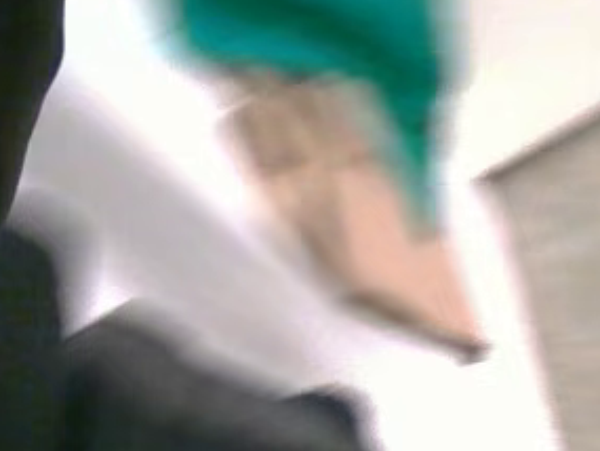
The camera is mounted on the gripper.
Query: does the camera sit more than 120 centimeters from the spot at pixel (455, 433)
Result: No
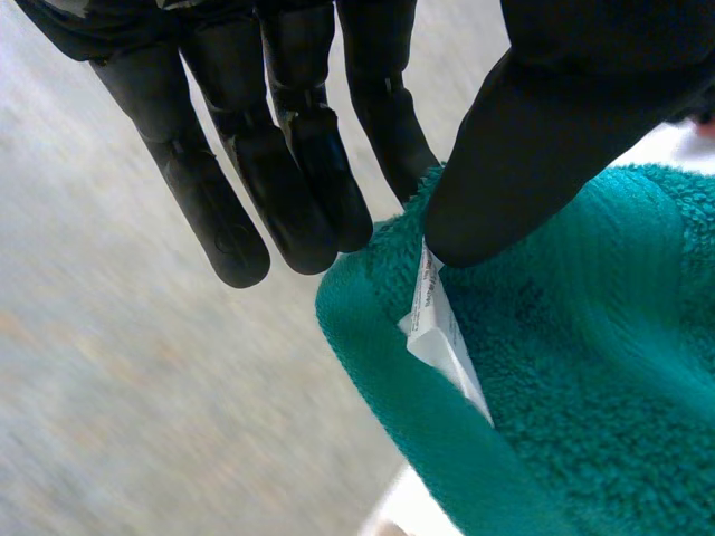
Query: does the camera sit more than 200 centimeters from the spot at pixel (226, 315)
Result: No
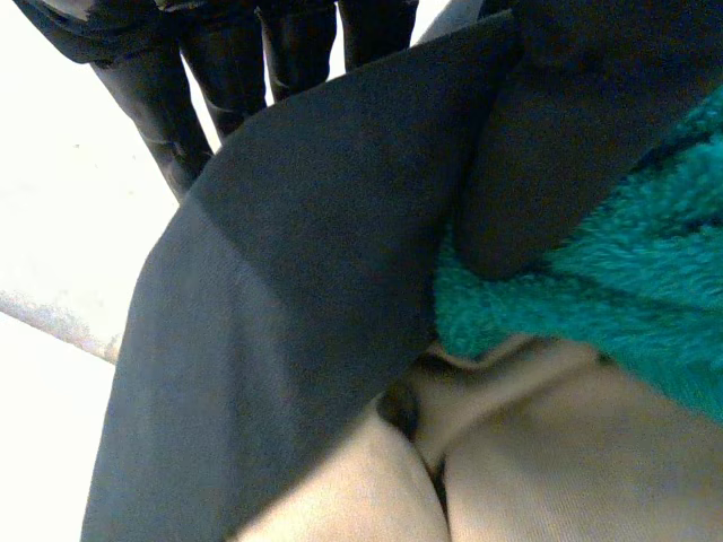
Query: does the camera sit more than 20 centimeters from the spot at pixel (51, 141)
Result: Yes
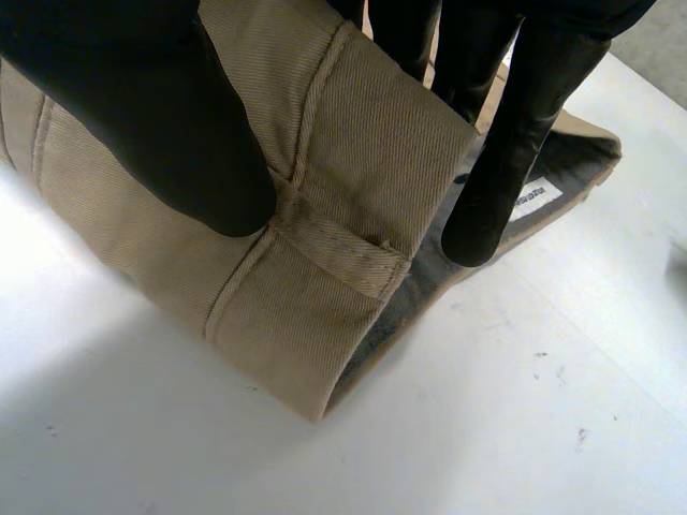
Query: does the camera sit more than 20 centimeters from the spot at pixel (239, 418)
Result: No
